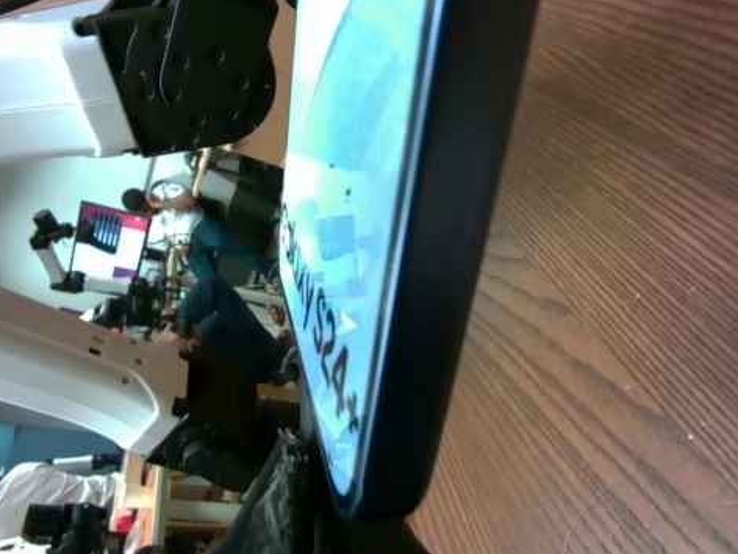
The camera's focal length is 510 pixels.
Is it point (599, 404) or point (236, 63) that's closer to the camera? Point (236, 63) is closer.
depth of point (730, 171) Depth: 22.2 centimeters.
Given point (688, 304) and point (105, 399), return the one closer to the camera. Point (688, 304) is nearer.
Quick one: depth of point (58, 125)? Close to 20.1 centimeters.
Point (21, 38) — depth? The camera is 18.5 centimeters from point (21, 38).
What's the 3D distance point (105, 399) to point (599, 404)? About 28.1 centimeters apart.
